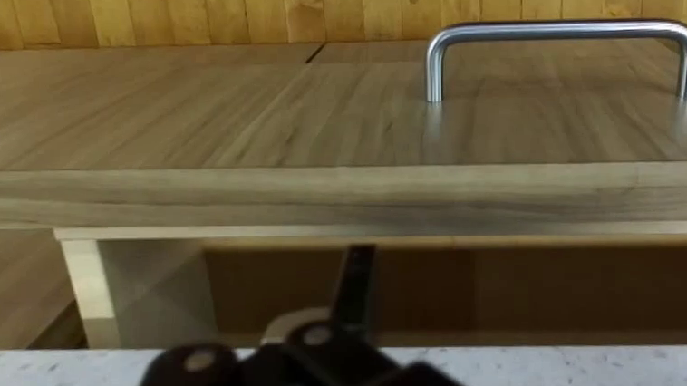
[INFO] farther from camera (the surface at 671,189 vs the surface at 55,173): surface at 55,173
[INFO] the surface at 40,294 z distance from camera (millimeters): 337
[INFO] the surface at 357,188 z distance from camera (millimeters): 206
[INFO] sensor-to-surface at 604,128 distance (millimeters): 220
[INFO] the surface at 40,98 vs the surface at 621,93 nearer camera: surface at 621,93
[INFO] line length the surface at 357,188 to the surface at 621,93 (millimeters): 127
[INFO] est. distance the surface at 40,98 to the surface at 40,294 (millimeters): 435
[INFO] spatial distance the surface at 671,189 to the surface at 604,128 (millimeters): 38
